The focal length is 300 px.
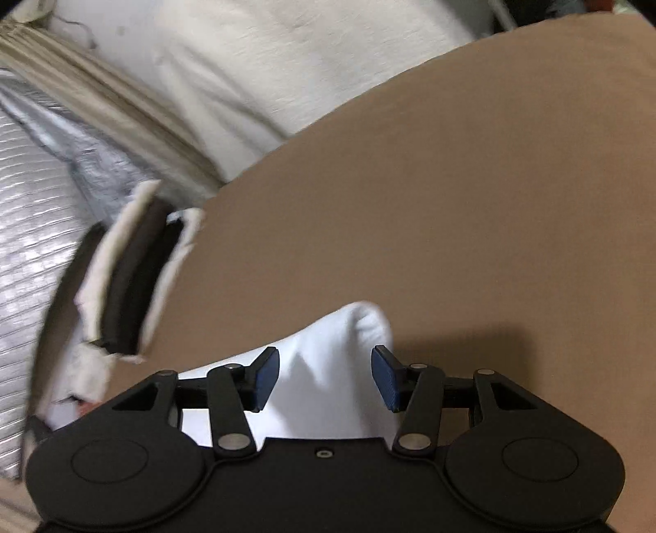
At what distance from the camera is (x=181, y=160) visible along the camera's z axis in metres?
1.163

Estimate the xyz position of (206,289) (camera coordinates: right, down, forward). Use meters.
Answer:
(-0.167, -0.005, 0.418)

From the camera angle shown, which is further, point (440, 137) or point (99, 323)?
point (99, 323)

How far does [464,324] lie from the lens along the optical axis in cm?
13.8

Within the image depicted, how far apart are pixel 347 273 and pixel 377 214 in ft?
0.177

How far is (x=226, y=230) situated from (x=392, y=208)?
35.5 centimetres

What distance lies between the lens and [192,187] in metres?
1.200

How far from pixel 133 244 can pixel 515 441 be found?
0.651 meters

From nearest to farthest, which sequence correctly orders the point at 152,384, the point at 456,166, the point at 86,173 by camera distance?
the point at 152,384 → the point at 456,166 → the point at 86,173

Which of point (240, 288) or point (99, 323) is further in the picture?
point (99, 323)

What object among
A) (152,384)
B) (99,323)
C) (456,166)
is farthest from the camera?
(99,323)

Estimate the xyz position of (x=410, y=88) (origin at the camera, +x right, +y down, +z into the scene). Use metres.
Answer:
(0.108, -0.258, 0.318)

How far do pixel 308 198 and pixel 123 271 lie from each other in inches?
16.30

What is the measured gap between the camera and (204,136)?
84.2 centimetres

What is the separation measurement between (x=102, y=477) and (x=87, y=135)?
146.6 cm

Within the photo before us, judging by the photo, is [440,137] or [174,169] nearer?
[440,137]

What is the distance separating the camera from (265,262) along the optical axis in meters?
0.325

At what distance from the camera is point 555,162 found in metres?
0.134

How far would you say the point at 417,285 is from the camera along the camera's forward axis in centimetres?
17.0

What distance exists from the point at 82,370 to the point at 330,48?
110.5 centimetres

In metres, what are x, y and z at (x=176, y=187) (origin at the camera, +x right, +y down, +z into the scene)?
(-0.643, -0.461, 1.188)

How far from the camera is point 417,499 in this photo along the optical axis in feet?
0.142

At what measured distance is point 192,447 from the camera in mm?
54
